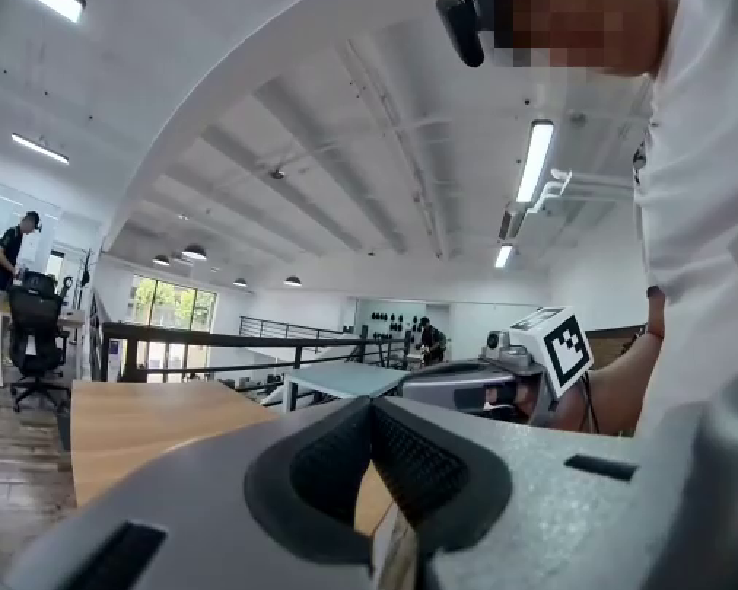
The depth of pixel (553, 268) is 4.5 meters.
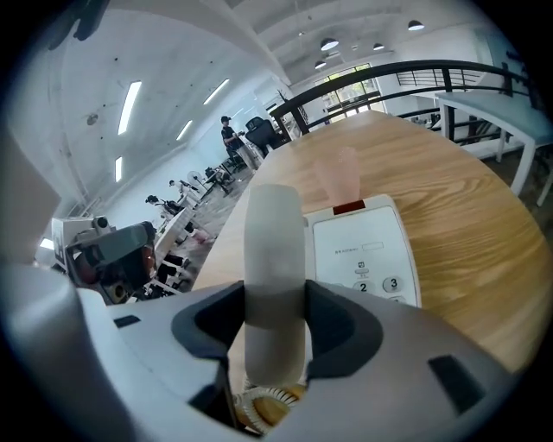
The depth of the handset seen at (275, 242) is 0.1 meters.
